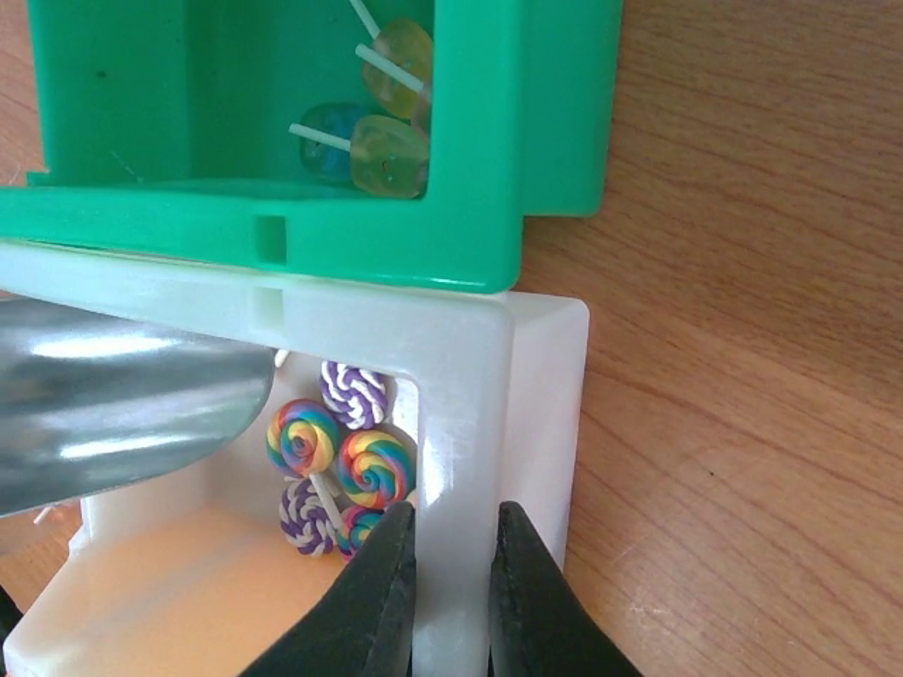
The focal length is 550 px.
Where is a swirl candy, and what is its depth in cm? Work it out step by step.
Location: (377, 478)
Edges: (376, 432), (376, 508)
Size in the image = 508 - 432 = 76 px
Actual size ~ 2.3 cm
Depth = focal length * actual size / size in the image = 550 * 2.3 / 76 = 16.6 cm
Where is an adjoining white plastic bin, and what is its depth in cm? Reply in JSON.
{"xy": [179, 581], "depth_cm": 17.5}
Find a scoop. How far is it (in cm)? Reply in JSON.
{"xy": [114, 402], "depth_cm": 15.0}
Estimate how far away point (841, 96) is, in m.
0.10
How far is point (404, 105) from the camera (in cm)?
14.2
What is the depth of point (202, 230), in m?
0.09
